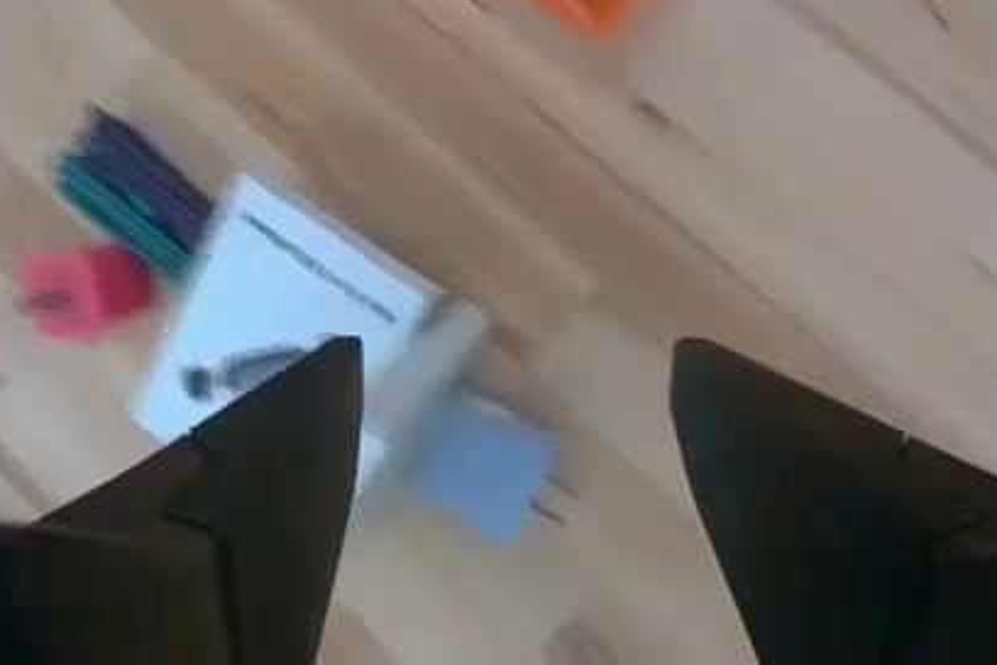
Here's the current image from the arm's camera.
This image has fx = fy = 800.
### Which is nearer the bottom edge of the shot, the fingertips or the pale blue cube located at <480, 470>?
the pale blue cube located at <480, 470>

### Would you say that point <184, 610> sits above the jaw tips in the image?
no

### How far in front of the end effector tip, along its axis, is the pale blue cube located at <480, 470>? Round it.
6 in

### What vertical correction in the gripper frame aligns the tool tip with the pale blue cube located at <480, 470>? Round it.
5 in down

